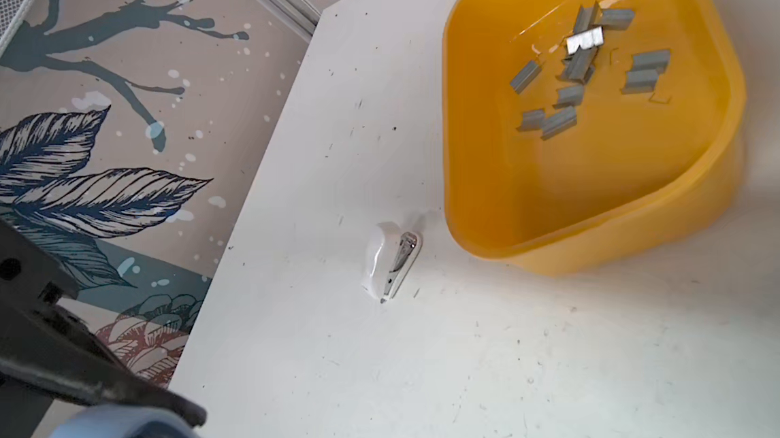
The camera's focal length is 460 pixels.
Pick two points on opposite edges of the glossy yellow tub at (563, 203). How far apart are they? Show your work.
Real span: about 16.4 cm
Edges: (444, 142), (721, 22)
Span in pixels = sqrt((721 - 444)^2 + (142 - 22)^2) = 302 px
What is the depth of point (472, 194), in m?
0.307
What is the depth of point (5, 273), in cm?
14.6
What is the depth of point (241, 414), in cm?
49.1
